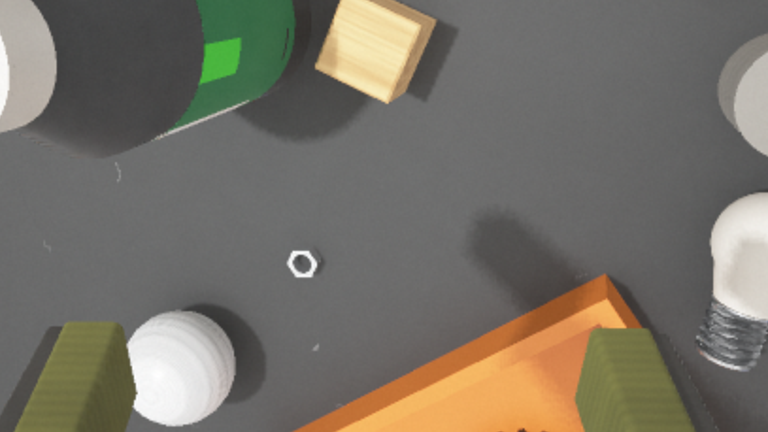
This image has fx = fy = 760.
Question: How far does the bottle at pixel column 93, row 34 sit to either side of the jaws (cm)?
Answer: Left by 5.3 centimetres.

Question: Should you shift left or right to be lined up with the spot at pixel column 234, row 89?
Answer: Left.

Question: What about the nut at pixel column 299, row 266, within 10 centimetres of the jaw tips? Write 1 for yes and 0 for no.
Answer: 0

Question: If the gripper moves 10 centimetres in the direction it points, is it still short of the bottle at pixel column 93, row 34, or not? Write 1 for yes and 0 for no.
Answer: 0

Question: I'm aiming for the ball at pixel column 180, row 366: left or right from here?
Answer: Left.

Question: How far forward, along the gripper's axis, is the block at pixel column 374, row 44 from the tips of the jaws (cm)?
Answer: Approximately 11.9 centimetres.

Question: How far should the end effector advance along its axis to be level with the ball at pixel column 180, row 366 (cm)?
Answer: Approximately 9.5 centimetres.

